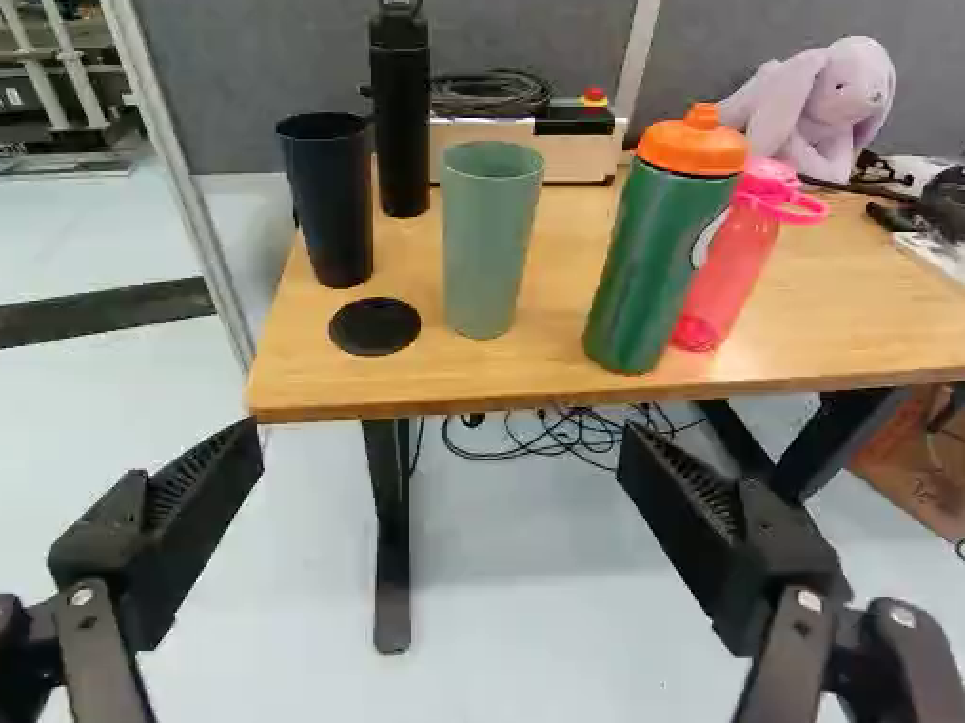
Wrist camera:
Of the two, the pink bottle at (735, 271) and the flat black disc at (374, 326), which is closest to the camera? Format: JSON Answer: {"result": "pink bottle"}
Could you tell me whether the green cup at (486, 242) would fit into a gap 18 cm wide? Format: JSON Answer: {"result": true}
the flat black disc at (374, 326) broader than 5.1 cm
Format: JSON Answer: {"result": true}
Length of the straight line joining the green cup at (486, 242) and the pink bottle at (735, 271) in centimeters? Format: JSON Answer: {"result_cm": 21.2}
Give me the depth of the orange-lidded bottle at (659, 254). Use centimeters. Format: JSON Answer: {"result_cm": 33.4}
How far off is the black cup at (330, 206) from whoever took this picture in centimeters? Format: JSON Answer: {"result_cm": 44.3}
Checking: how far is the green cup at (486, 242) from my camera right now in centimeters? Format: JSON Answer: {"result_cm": 37.3}
